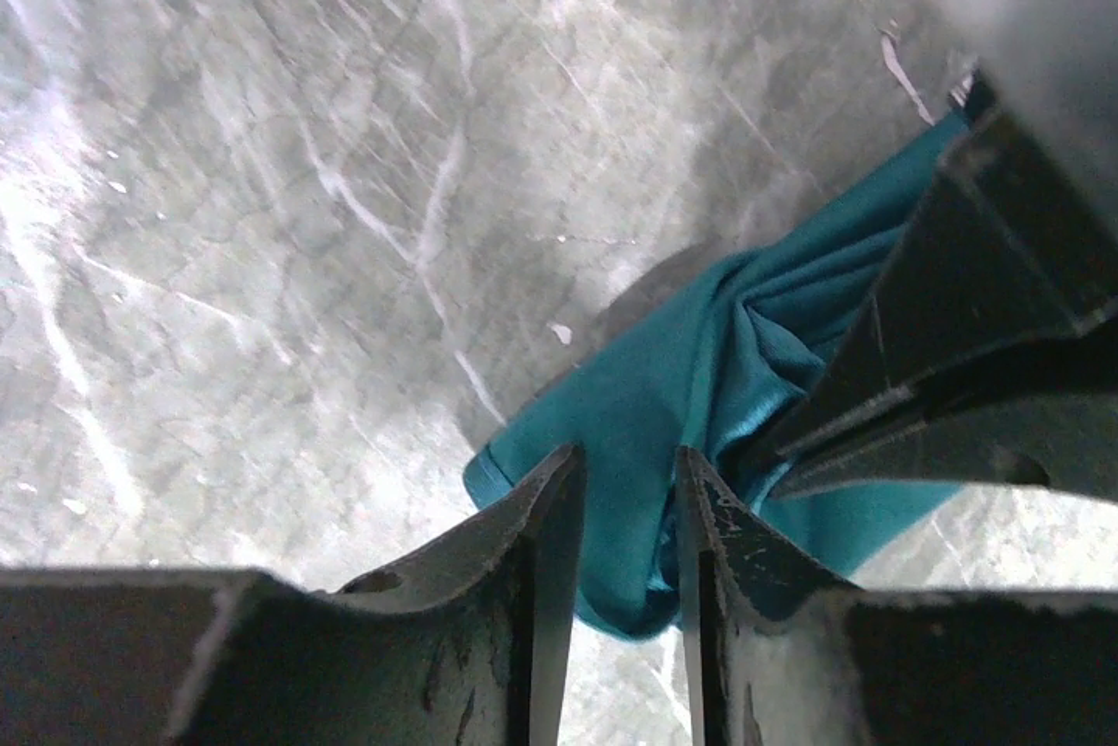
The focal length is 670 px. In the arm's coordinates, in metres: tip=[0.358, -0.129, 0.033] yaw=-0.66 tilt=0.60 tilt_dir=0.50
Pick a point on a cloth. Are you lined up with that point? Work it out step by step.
Cloth: at (715, 364)
Going straight down, the gripper lands at: (626, 450)
Offset right in the picture ≈ 0.022 m
Offset up in the picture ≈ 0.017 m
Picture right, in the arm's axes = (cos(yaw), sin(yaw)) = (cos(-0.66), sin(-0.66)) = (0.790, -0.613)
Picture up, in the arm's axes = (-sin(yaw), cos(yaw)) = (0.613, 0.790)
Move = offset right × picture right + offset up × picture up = 0.022 × (0.790, -0.613) + 0.017 × (0.613, 0.790) = (0.028, 0.000) m
New position = tip + move = (0.358, -0.129) + (0.028, 0.000) = (0.386, -0.129) m
Length of the move = √(0.028² + 0.000²) = 0.028 m
Lined up (within 0.02 m)? 0.028 ≥ 0.02, so no
